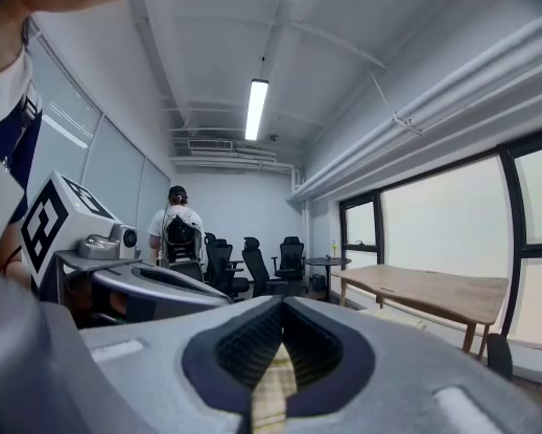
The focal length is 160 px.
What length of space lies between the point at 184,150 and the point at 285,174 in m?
2.75

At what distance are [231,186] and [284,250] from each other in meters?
2.02

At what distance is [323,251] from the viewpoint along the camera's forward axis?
325.2 centimetres

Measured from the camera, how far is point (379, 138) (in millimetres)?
1285

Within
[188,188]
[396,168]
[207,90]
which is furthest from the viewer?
[188,188]

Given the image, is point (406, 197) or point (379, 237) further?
point (379, 237)

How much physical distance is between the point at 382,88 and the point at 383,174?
1157 millimetres

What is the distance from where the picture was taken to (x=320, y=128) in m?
3.08

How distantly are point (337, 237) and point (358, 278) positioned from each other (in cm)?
185.3

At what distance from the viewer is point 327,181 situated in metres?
2.57

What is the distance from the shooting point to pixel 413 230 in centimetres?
162.2

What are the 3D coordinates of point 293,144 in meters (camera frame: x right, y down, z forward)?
(0.573, -1.839, 3.792)

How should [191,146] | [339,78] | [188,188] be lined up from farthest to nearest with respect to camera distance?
1. [188,188]
2. [191,146]
3. [339,78]

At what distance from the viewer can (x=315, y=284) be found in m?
3.13

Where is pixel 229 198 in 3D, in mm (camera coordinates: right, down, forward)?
(-1025, -462, 3802)

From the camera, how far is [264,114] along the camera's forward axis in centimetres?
283.2

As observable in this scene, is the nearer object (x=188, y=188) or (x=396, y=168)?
(x=396, y=168)

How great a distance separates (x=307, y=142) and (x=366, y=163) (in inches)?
81.89

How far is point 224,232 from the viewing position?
3.67 metres

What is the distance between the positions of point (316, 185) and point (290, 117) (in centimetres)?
151.2

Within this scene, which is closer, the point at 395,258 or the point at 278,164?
the point at 395,258

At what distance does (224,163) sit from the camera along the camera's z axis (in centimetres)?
352.2

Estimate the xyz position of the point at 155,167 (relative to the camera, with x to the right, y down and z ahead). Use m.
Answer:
(-2.235, -0.945, 2.612)
